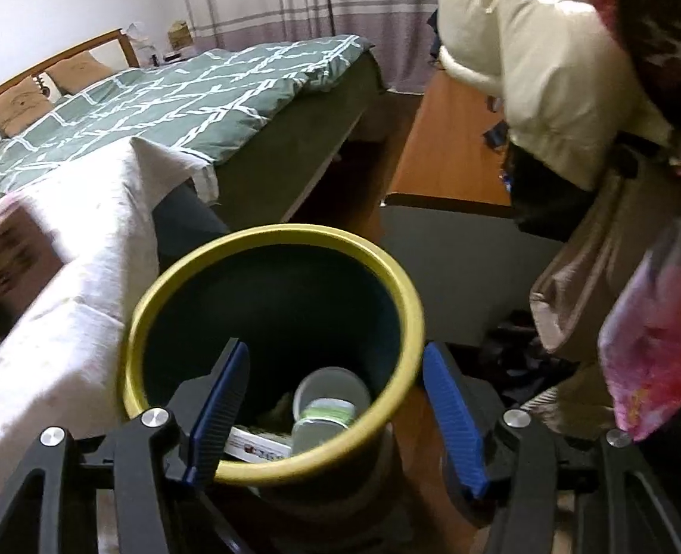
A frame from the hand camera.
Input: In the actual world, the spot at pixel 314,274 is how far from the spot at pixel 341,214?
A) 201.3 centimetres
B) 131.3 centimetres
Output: B
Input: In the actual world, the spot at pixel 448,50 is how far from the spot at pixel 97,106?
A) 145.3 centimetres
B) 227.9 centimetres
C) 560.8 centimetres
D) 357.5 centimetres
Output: B
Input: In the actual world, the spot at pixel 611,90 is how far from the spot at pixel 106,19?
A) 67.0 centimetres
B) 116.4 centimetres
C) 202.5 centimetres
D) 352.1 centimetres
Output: D
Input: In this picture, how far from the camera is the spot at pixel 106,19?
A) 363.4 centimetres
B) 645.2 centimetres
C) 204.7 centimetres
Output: C
